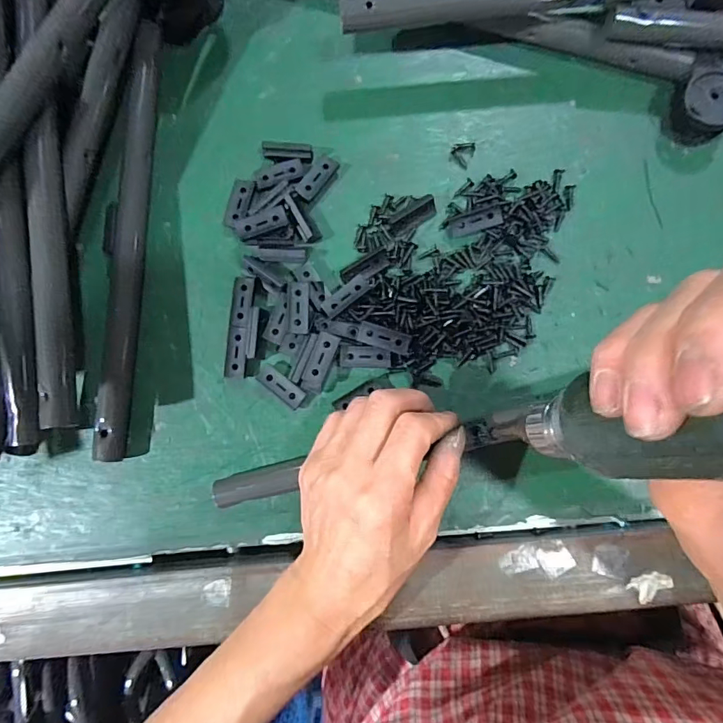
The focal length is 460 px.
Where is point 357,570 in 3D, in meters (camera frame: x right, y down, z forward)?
(-0.002, 0.106, 0.233)

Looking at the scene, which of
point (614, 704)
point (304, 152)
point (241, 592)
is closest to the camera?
point (614, 704)

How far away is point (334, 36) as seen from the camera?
13.37 inches

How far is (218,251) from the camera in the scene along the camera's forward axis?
0.328 m

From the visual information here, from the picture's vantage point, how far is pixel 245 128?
0.339m

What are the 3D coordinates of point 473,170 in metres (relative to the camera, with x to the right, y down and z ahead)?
(0.080, -0.137, 0.329)

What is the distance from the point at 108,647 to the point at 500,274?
35.1cm

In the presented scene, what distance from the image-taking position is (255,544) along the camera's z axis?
1.009 feet

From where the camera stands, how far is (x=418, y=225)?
0.325 metres

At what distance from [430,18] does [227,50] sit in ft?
0.503

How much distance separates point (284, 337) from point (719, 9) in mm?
381

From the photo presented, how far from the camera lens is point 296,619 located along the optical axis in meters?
0.245

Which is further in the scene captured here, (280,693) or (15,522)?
(15,522)

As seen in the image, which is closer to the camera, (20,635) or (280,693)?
(280,693)

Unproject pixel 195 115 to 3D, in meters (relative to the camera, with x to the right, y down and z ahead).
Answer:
(-0.124, -0.185, 0.344)

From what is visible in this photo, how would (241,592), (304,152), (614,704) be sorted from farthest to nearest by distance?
(304,152), (241,592), (614,704)

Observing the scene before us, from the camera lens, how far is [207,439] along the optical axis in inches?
12.42

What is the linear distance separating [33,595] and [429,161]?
403 mm

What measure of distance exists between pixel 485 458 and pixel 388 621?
120 millimetres

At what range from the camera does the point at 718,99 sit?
30.9 centimetres

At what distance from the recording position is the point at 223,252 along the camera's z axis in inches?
12.90

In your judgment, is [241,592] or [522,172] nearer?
[241,592]

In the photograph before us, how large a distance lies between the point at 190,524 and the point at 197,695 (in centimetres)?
9.8
